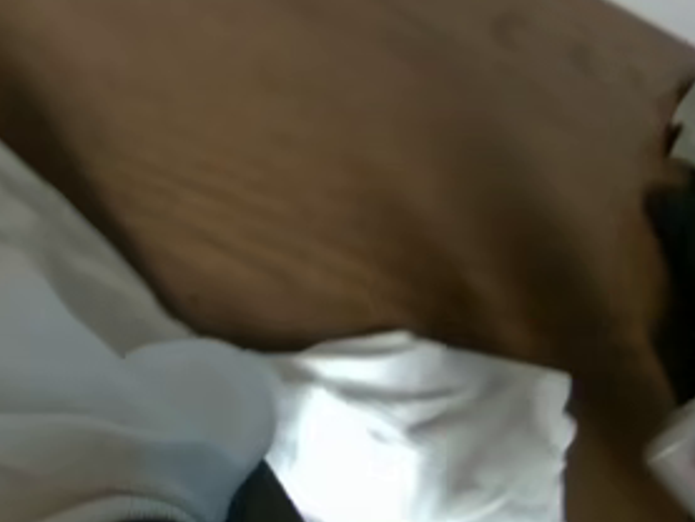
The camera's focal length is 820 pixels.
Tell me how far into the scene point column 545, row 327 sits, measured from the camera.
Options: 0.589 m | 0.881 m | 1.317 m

0.589 m

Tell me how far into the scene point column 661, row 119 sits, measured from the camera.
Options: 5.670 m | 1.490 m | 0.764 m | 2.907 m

0.764 m

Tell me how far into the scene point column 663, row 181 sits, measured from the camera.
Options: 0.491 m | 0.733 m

0.733 m

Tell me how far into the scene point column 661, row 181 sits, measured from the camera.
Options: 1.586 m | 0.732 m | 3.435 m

0.732 m

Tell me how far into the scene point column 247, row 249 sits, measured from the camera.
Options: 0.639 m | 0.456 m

0.456 m

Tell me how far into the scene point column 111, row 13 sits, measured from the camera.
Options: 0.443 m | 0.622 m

0.443 m

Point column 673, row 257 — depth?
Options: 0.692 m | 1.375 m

0.692 m

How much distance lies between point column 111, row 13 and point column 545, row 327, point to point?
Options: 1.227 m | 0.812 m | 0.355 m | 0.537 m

0.355 m

